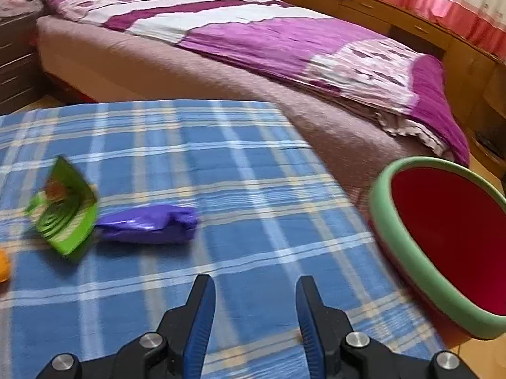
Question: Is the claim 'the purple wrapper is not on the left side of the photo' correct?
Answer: No

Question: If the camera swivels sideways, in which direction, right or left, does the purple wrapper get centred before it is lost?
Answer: Left

